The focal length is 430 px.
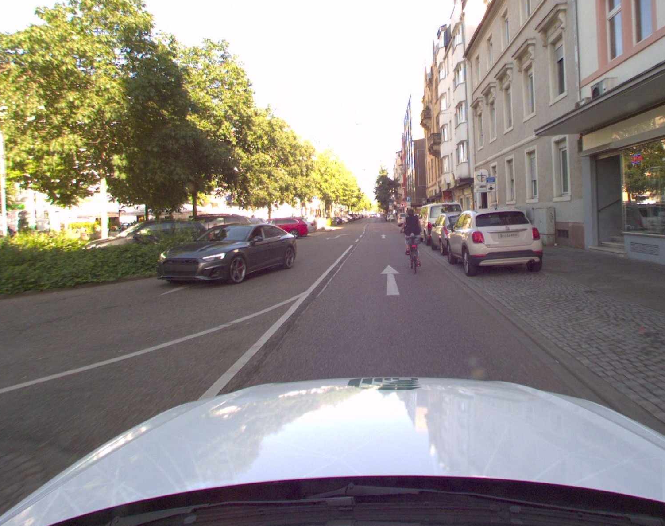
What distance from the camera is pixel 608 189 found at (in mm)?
11996

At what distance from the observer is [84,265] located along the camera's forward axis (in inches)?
428

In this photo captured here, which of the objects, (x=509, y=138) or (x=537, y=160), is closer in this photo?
(x=537, y=160)

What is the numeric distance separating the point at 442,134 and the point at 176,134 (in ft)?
98.1

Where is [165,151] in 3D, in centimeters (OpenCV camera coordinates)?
(-677, -459, 1810)

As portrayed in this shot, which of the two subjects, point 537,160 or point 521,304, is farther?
point 537,160

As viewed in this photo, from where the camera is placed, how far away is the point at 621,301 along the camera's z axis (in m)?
6.13

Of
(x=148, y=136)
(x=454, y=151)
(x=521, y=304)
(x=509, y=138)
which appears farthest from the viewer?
(x=454, y=151)

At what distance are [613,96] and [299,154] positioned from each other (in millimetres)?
31942

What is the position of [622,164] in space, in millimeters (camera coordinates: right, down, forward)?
(8790, -2889, 11885)

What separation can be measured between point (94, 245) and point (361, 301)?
8.58 metres

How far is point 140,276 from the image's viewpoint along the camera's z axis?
11.6m

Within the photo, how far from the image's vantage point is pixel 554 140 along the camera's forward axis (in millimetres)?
14367

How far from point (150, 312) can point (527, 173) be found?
15.9 meters

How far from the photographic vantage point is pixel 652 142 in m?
10.4

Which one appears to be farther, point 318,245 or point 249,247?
point 318,245

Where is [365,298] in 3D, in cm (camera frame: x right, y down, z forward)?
(63, 62, 783)

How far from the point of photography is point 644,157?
11713 millimetres

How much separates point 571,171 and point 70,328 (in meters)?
14.0

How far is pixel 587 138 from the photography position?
11632 mm

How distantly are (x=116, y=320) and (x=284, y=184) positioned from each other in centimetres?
3079

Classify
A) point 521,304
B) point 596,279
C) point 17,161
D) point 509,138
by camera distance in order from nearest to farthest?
point 521,304 < point 596,279 < point 17,161 < point 509,138

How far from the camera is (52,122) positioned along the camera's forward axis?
1437 centimetres
